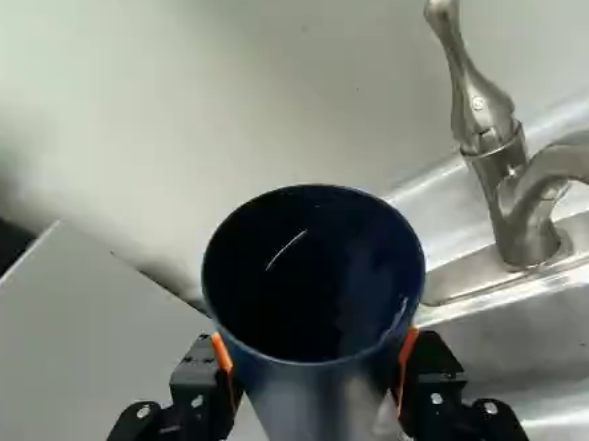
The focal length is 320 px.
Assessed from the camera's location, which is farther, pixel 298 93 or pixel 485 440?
pixel 298 93

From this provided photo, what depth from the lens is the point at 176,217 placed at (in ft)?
1.67

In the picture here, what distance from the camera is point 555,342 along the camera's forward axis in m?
0.33

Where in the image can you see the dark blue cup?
[319,423]

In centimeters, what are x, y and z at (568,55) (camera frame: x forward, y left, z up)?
(32.0, -27.2, 16.4)

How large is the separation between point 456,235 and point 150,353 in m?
0.46

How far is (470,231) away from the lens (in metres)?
0.41

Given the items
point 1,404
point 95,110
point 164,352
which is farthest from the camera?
point 164,352

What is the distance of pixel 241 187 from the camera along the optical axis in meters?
0.46

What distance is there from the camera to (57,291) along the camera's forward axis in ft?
1.30

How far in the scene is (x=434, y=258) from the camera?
16.42 inches

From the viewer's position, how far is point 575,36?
310 millimetres

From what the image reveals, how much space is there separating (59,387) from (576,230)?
0.59 meters

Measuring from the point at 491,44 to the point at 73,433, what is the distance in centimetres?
59.9

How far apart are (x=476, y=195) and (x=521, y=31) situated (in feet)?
0.55

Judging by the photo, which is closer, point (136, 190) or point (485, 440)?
point (485, 440)

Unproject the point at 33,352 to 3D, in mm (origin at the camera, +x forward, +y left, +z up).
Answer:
(348, 286, -146)

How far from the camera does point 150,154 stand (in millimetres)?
446
